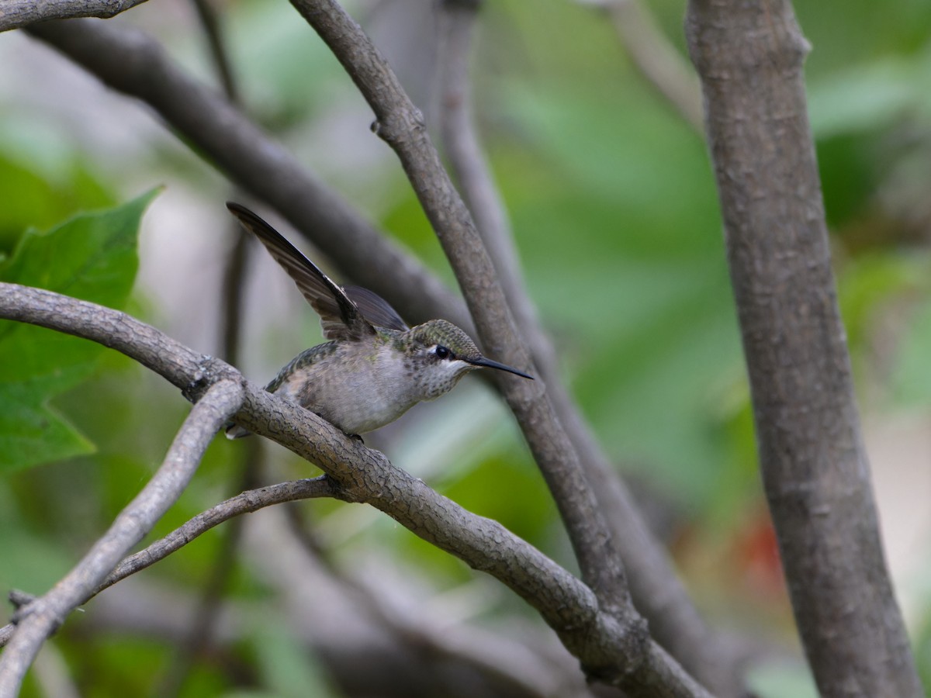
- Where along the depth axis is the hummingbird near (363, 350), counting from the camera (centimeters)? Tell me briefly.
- Along the camera's viewing axis, the hummingbird near (363, 350) is 38.7 cm out.
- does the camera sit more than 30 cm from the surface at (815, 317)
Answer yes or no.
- yes
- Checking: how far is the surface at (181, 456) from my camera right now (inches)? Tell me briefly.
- From the viewpoint of this photo, the surface at (181, 456) is 10.8 in away.
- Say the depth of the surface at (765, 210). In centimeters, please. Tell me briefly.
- In this image, the depth of the surface at (765, 210) is roughly 41.5 cm.
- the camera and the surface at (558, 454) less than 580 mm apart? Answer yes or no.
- yes
